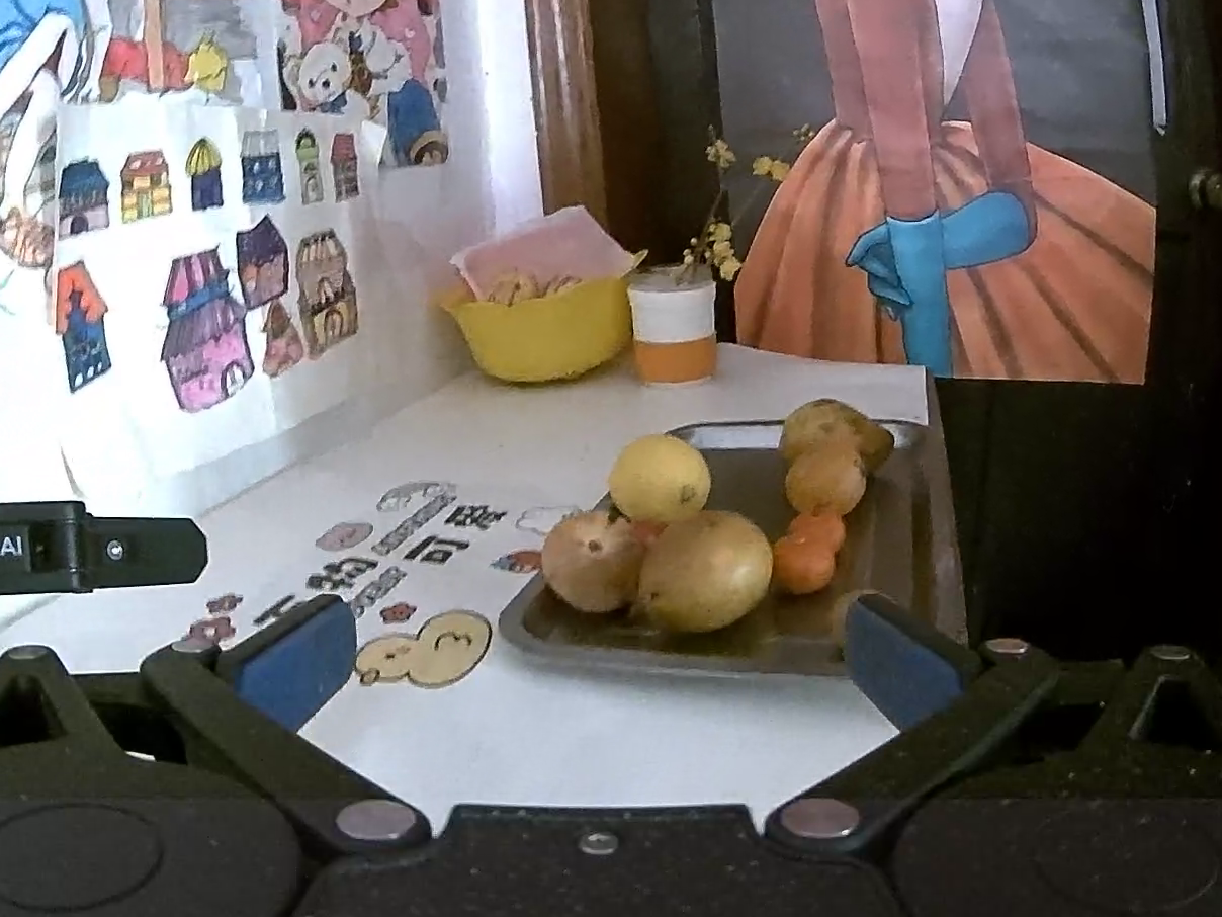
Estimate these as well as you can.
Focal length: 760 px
1. Does the small brown round fruit @ (593, 555) have to move farther from or closer to the camera to get to the white-orange cup?
farther
2. Is the white-orange cup too wide to be grasped by fingers that can open only to 30 mm? True or false?
true
3. Is the small brown round fruit @ (593, 555) down or up from the white-orange cup, going by the image?
down
4. Given the yellow lemon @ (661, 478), is the white-orange cup down or up from it in the picture?
up
